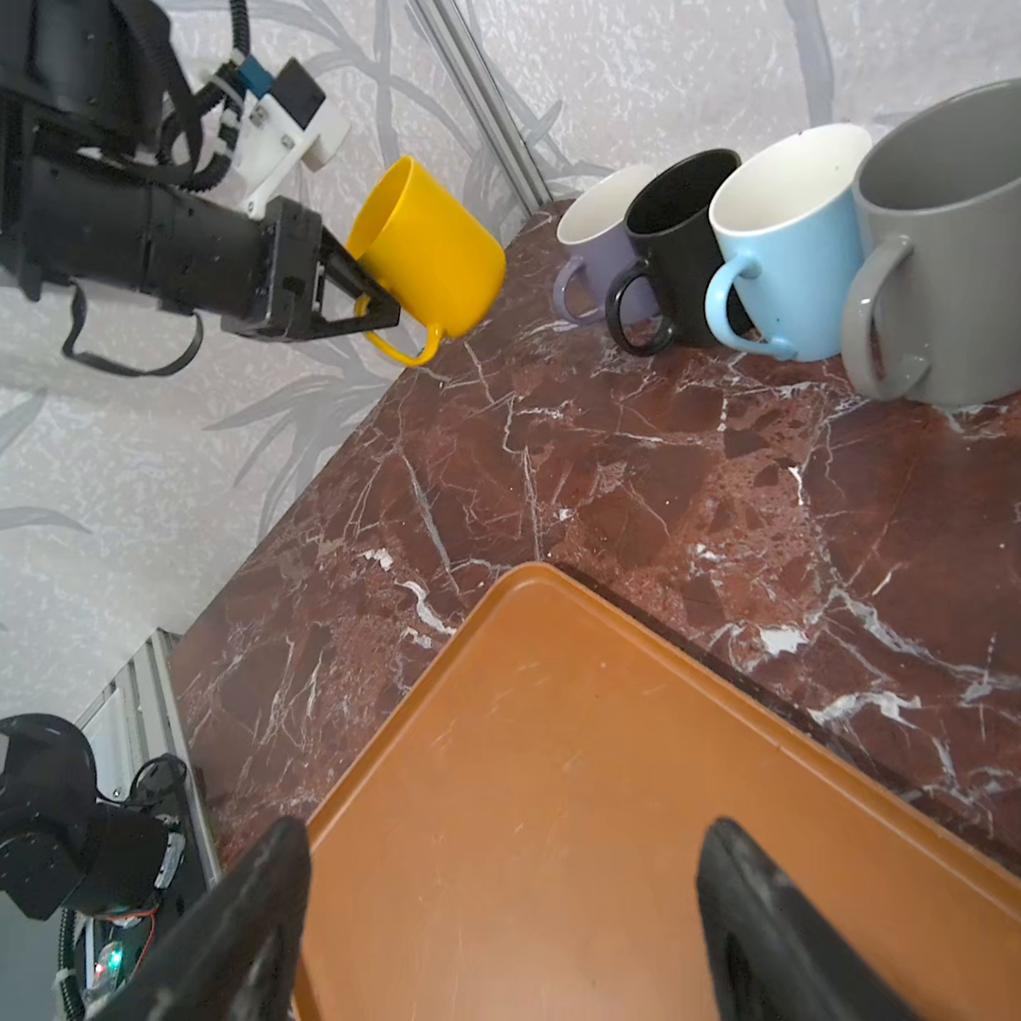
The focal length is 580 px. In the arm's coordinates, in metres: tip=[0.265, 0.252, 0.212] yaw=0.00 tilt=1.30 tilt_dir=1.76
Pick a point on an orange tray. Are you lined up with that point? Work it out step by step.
Orange tray: at (507, 835)
Where the gripper would land if lowered straight down: (778, 993)
Error right in the image ≈ -0.116 m
Error up in the image ≈ 0.071 m
Image right, in the arm's axes = (cos(yaw), sin(yaw)) = (cos(0.00), sin(0.00)) = (1.000, 0.000)
Image up, in the arm's axes = (-sin(yaw), cos(yaw)) = (0.000, 1.000)
Move = error right · image right + error up · image up = -0.116 · (1.000, 0.000) + 0.071 · (0.000, 1.000) = (-0.116, 0.071) m
Target = tip + move = (0.265, 0.252) + (-0.116, 0.071) = (0.149, 0.323) m
Distance to move = √((-0.116)² + 0.071²) = 0.136 m
Lined up (within 0.02 m)? 0.136 ≥ 0.02, so no
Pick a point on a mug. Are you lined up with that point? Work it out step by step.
Mug: at (995, 349)
Where the gripper would land if lowered straight down: (778, 993)
Error right in the image ≈ 0.181 m
Error up in the image ≈ 0.211 m
Image right, in the arm's axes = (cos(yaw), sin(yaw)) = (cos(0.00), sin(0.00)) = (1.000, 0.000)
Image up, in the arm's axes = (-sin(yaw), cos(yaw)) = (0.000, 1.000)
Move = error right · image right + error up · image up = 0.181 · (1.000, 0.000) + 0.211 · (0.000, 1.000) = (0.181, 0.211) m
Target = tip + move = (0.265, 0.252) + (0.181, 0.211) = (0.446, 0.463) m
Distance to move = √(0.181² + 0.211²) = 0.278 m
Lined up (within 0.02 m)? 0.278 ≥ 0.02, so no
